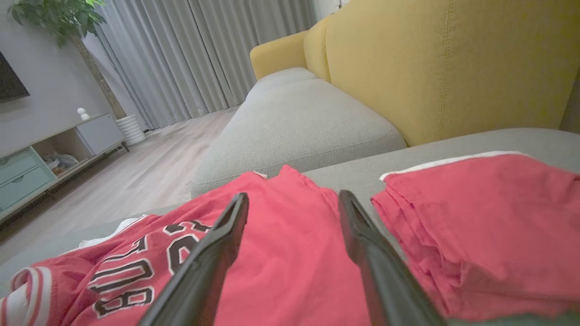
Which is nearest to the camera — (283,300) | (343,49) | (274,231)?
(283,300)

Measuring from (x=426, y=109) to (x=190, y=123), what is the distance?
3.26 metres

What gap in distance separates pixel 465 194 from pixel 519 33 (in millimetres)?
395

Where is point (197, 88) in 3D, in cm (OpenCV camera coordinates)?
(-139.7, -140.1, 333.4)

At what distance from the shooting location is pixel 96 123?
88.49 inches

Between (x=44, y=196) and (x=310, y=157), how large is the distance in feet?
8.98

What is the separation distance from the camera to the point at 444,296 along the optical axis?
0.14 m

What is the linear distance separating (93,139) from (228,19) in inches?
87.19

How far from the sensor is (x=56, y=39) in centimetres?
229.1

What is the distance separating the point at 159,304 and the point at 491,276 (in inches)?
6.70

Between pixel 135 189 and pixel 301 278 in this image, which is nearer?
pixel 301 278

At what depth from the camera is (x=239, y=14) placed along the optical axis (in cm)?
291.7

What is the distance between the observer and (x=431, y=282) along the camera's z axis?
0.16 metres

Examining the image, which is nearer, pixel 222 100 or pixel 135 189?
pixel 135 189

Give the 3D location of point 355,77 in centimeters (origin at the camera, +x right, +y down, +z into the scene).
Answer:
(25.2, -40.5, 86.3)

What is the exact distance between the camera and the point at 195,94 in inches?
132.92

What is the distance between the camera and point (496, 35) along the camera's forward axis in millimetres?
353

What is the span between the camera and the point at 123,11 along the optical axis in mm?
2800

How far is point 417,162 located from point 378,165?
51 millimetres

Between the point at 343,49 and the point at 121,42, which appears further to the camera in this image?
the point at 121,42

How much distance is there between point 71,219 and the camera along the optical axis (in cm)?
141.1

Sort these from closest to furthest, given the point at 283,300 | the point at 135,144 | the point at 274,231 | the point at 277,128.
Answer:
the point at 283,300 < the point at 274,231 < the point at 277,128 < the point at 135,144

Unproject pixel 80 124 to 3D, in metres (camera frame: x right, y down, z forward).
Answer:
(-2.016, -0.549, 2.075)
